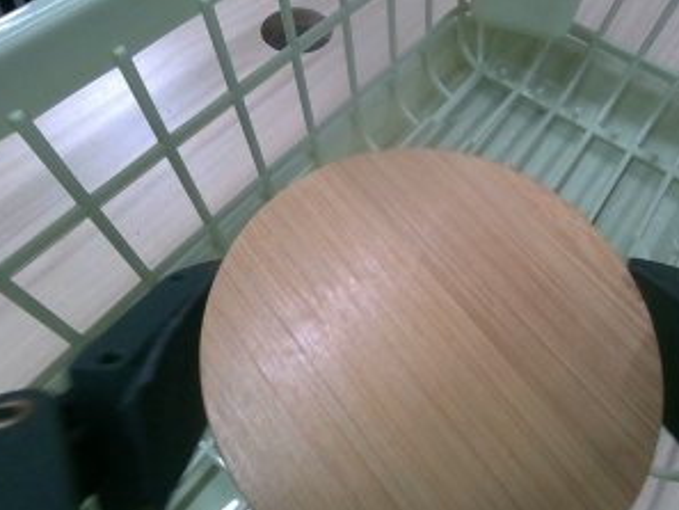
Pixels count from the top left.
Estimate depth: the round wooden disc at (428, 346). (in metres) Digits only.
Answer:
0.068
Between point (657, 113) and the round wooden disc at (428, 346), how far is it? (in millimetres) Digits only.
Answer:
256
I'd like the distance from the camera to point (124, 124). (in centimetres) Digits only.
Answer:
30.3
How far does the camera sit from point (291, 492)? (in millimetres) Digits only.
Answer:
62
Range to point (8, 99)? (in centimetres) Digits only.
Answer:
12.1
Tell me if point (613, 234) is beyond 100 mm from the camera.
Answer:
yes
